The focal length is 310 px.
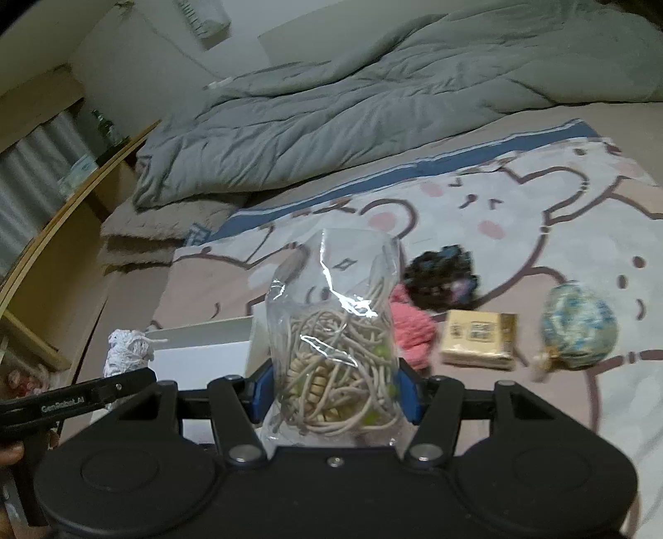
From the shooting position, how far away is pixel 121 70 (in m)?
0.833

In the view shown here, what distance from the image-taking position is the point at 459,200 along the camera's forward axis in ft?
1.441

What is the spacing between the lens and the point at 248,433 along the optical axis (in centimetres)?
6.3

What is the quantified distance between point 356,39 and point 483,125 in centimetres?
62.2

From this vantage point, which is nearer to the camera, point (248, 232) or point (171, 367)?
point (171, 367)

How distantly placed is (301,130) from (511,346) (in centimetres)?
64.7

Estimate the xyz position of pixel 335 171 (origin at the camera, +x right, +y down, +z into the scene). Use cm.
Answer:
(-0.7, -27.3, 68.8)

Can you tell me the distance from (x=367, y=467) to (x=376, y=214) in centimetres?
46.3

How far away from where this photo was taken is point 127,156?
2.931 ft

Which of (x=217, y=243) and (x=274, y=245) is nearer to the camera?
(x=274, y=245)

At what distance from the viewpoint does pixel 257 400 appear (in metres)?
0.098

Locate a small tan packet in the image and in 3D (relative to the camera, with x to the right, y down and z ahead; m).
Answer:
[477,340], at (0.133, 0.050, 0.272)

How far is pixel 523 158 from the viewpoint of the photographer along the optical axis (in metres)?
0.427

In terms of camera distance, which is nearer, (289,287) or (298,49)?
(289,287)

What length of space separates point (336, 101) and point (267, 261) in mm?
479

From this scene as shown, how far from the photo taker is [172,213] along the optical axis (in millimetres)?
688

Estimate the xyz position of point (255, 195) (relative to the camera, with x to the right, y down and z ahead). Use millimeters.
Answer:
(-224, -252, 793)

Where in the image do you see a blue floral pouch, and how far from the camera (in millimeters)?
[580,328], 218 millimeters

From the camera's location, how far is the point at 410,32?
71.4 cm
